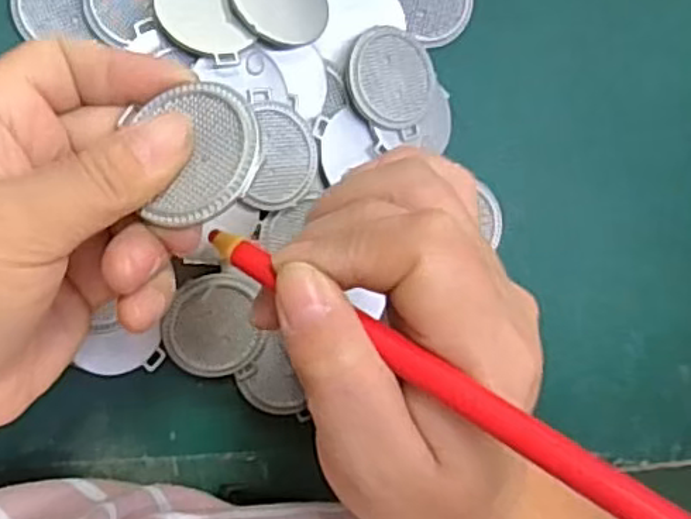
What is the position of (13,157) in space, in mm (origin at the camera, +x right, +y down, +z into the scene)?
(-86, -26, 194)

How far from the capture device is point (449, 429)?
0.209 metres

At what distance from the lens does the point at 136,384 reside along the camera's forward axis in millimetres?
304

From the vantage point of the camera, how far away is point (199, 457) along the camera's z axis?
1.040 feet

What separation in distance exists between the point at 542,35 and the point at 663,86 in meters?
0.060

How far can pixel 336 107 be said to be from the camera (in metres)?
0.318

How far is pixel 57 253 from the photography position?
0.185 meters

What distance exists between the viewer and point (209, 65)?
0.287 meters

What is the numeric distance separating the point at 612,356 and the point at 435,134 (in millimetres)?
130

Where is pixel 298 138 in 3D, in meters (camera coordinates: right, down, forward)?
(-0.020, -0.046, 0.305)

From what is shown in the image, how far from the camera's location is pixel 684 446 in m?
0.391

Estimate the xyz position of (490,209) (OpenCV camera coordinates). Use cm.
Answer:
(5.7, -2.1, 34.6)

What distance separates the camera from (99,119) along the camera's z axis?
218 millimetres

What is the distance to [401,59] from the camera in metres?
0.325
